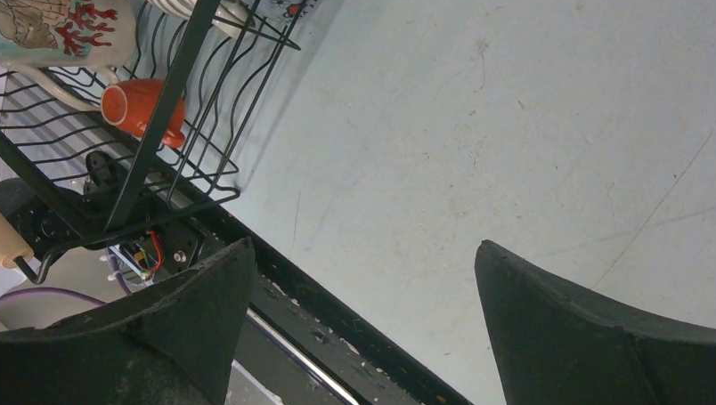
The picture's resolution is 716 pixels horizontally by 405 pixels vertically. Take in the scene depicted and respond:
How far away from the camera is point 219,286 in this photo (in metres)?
0.113

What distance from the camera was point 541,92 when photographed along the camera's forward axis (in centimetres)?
28.8

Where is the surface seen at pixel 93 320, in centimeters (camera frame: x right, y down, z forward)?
(-5.1, 2.3, 7.5)

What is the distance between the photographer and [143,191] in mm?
476

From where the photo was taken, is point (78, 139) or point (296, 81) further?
point (78, 139)

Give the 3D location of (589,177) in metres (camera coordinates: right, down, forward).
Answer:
(0.175, -0.019, 0.283)

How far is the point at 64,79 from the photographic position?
0.514 metres

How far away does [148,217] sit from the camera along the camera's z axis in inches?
17.91

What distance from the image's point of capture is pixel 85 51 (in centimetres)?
38.1

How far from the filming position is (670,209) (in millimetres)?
265

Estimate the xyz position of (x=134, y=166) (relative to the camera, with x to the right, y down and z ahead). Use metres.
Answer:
(-0.153, -0.024, 0.266)

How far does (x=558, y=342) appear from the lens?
84 mm

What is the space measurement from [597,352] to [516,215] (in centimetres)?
25.4

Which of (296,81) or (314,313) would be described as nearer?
(296,81)

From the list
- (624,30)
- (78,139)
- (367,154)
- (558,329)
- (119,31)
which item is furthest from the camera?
(78,139)

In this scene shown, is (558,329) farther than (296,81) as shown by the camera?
No

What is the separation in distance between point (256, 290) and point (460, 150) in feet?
0.884

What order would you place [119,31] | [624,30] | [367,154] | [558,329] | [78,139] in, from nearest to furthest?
[558,329] → [624,30] → [367,154] → [119,31] → [78,139]

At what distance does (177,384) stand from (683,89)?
332 mm

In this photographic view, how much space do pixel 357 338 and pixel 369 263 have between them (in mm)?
83

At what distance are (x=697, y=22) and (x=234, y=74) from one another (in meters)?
0.386

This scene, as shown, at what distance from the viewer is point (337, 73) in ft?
1.165

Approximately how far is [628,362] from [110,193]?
50.3 centimetres
